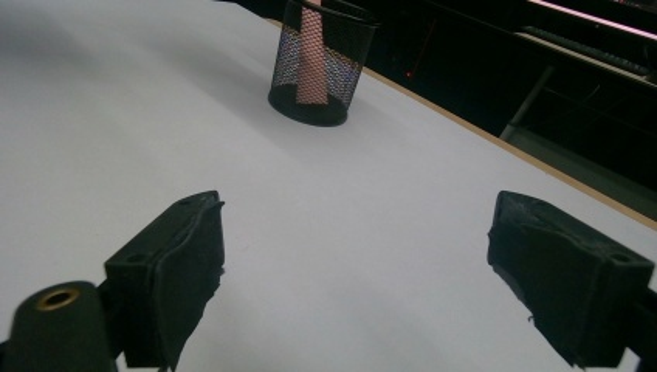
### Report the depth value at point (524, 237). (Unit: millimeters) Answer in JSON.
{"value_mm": 80}

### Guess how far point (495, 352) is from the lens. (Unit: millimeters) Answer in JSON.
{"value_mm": 169}

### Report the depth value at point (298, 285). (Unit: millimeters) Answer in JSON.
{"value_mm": 169}

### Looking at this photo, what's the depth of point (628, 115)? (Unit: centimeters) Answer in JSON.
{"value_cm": 136.1}

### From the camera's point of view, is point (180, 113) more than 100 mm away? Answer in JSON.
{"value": true}

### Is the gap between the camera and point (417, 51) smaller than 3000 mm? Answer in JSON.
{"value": true}

